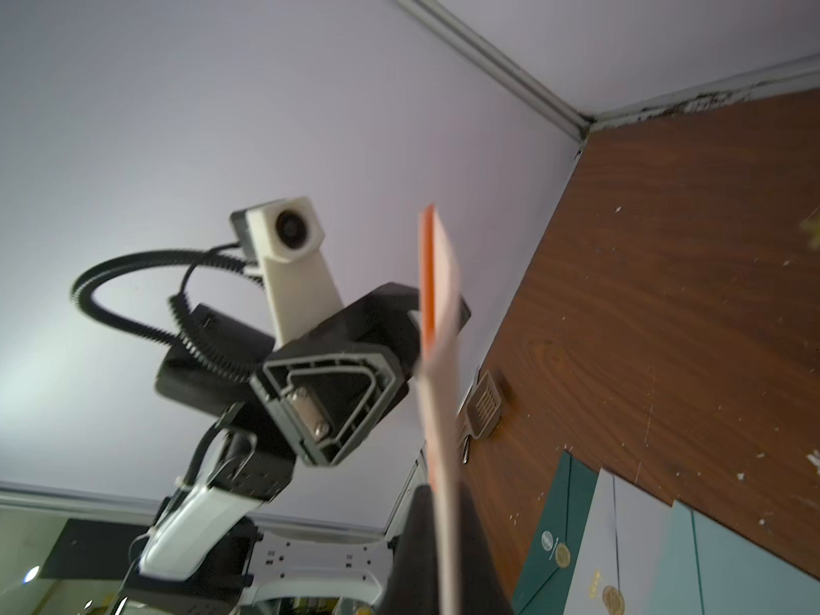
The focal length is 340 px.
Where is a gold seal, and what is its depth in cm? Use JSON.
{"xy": [562, 556], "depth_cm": 44.2}
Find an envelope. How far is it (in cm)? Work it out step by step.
Position in the image: (541, 586)
Edges: (536, 531), (579, 546)
Apparent span = sqrt((579 - 536)**2 + (546 - 531)**2) = 46 px
Real span ~ 6.3 cm
Depth = focal length * real span / apparent span = 340 * 6.3 / 46 = 46.6 cm
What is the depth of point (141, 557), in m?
0.349
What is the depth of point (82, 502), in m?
0.634
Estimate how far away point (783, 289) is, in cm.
33.9
